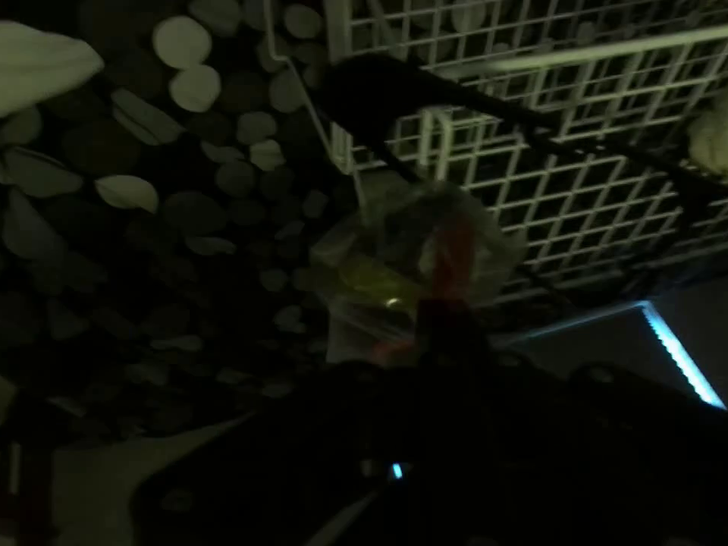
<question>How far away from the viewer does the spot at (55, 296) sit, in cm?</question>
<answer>Roughly 76.6 centimeters.</answer>
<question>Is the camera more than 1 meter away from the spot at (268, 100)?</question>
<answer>no</answer>
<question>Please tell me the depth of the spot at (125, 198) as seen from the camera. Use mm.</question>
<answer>Maybe 711 millimeters.</answer>
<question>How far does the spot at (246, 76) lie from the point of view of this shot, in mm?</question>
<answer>The camera is 638 millimeters from the spot at (246, 76).</answer>
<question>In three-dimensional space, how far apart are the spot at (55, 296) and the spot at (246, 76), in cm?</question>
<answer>Just about 41.8 centimeters.</answer>
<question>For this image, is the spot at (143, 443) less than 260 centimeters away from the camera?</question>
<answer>yes</answer>
